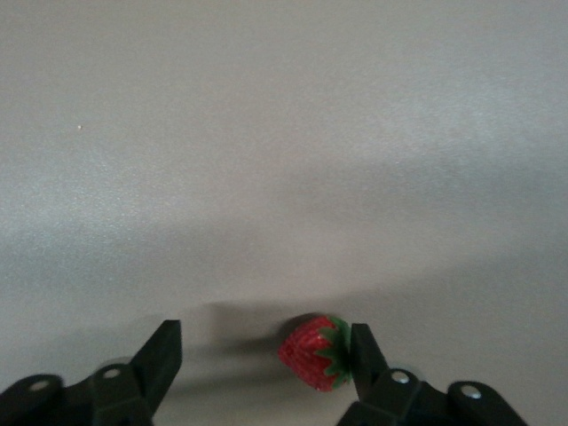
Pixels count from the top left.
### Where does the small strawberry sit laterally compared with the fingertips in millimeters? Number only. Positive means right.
22

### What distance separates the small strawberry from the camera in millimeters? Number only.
148

